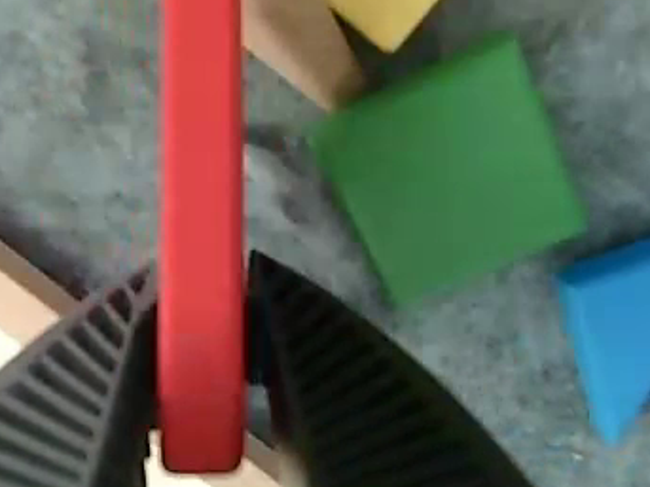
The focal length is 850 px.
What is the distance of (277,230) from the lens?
5.88 inches

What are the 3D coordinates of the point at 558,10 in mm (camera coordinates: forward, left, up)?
(139, -37, 38)

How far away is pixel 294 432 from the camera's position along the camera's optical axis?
97 mm

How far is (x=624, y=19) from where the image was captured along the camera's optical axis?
140 millimetres

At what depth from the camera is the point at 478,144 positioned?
13.6cm

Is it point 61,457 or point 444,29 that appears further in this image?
point 444,29

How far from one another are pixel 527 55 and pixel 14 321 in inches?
3.95

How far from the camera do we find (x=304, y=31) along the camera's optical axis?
5.23 inches

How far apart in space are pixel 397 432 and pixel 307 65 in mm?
64

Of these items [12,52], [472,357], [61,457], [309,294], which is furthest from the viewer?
[472,357]

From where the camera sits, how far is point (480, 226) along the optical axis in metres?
0.141

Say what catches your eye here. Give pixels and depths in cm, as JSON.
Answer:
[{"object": "green square", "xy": [451, 167], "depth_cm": 13.8}]

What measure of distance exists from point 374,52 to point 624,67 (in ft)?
0.134

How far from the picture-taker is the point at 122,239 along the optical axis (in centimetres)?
15.2

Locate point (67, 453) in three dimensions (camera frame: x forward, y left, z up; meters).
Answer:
(0.089, 0.027, -0.022)

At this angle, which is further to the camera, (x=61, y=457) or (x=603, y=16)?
(x=603, y=16)

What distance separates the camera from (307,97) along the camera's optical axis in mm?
142
